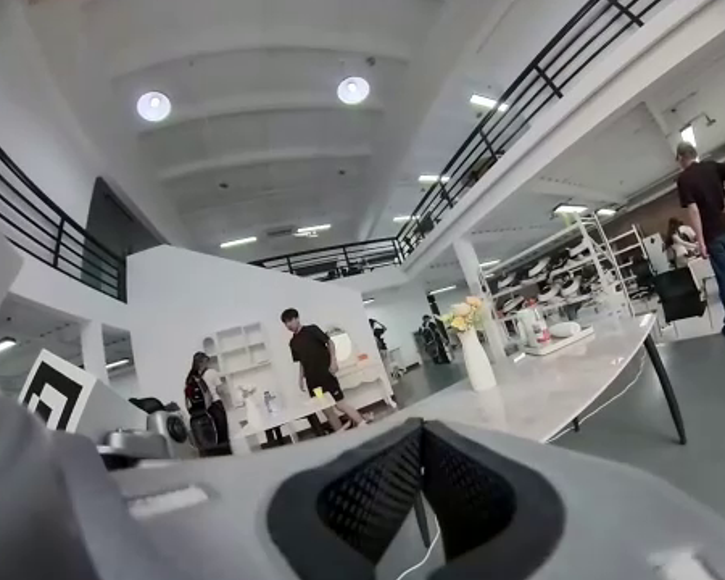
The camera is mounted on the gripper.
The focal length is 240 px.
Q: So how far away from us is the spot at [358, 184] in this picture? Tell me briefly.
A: Approximately 7.9 m.
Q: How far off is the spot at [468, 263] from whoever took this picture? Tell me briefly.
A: 4.0 m, roughly.
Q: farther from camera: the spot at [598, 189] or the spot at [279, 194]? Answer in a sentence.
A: The spot at [279, 194] is further.
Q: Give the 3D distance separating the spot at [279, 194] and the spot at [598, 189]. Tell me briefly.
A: Roughly 8.3 m.
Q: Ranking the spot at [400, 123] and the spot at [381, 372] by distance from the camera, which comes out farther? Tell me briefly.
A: the spot at [400, 123]
